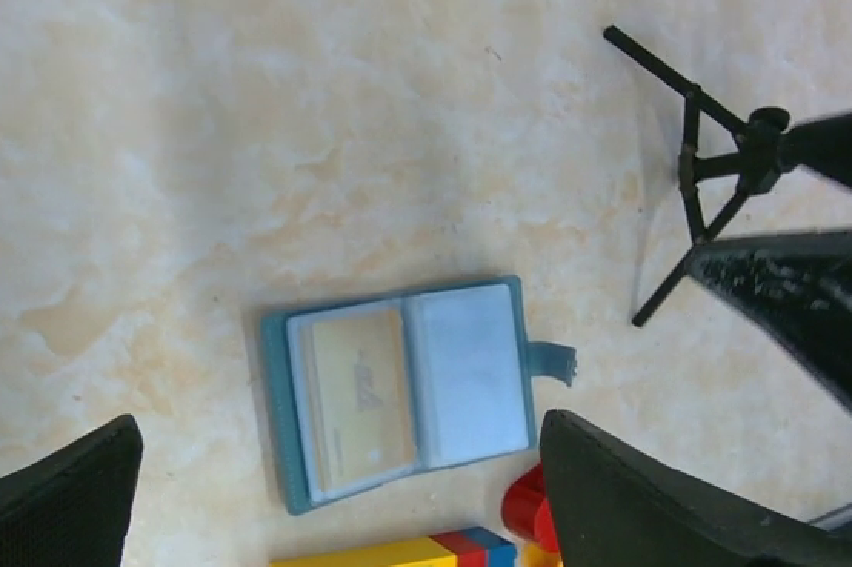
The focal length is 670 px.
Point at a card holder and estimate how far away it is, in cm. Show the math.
Pixel: (399, 371)
Endpoints: (270, 416), (574, 365)
Apparent span = sqrt((574 - 270)**2 + (416 - 365)**2) = 308 px
Real span ~ 17.1 cm
Depth = focal length * real span / apparent span = 670 * 17.1 / 308 = 37.2 cm
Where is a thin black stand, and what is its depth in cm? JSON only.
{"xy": [752, 163], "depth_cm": 39.0}
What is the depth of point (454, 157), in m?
0.379
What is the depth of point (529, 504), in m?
0.388
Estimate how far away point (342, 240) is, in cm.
35.4
